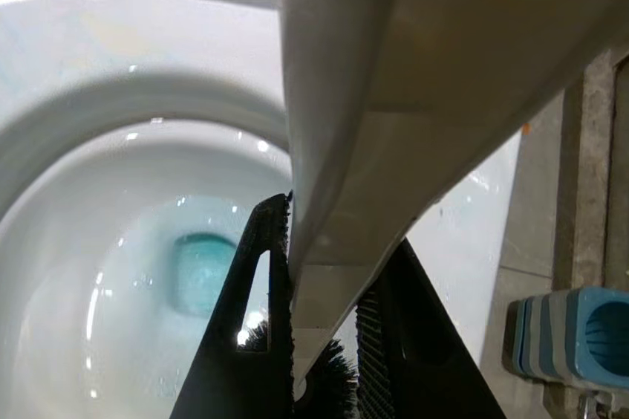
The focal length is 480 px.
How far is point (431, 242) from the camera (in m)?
0.27
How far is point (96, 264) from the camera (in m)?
0.40
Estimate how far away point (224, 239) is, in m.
0.44
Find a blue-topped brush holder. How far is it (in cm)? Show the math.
Position in the image: (586, 333)
Edge pixels: (585, 387), (593, 287)
Size in the image = sqrt((593 - 585)^2 + (387 - 287)^2) = 100 px
Physical size: about 10.7 cm
Depth = focal length * physical size / size in the image = 480 * 10.7 / 100 = 51.4 cm
